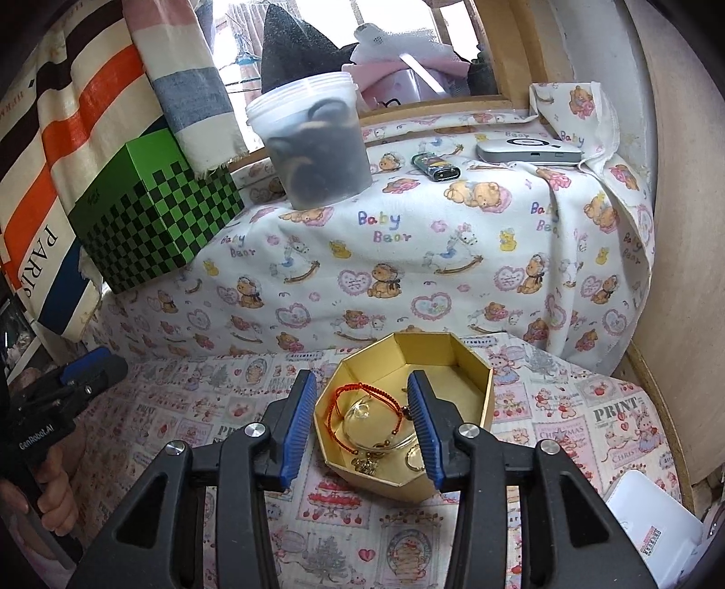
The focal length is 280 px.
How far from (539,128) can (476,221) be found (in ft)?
0.598

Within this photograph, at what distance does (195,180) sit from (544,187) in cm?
31.3

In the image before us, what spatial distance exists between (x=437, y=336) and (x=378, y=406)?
0.242ft

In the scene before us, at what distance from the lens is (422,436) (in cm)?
8.7

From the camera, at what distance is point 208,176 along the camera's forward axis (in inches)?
8.76

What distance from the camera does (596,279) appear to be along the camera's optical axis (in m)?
0.192

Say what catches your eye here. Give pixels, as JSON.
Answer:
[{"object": "white case", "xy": [653, 530]}, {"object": "ring", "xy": [415, 458]}, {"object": "clear bangle", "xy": [381, 431]}, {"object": "red cord bracelet", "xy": [363, 403]}, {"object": "gold octagonal cardboard box", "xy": [483, 385]}]

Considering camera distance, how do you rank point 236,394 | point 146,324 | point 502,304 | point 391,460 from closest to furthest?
1. point 391,460
2. point 502,304
3. point 236,394
4. point 146,324

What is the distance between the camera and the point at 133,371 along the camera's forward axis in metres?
0.365

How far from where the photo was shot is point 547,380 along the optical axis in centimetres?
19.9

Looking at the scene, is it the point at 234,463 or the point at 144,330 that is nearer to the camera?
the point at 234,463

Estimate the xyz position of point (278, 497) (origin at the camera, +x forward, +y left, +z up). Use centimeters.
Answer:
(16.8, 6.4, -14.6)

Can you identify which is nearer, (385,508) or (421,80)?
(385,508)

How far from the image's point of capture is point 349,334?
276mm

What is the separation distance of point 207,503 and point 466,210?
0.316 m

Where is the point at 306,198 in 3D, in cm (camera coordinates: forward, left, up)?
(21.1, 4.6, 8.7)

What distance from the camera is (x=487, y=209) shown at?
6.88 inches

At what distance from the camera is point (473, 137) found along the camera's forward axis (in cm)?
23.3
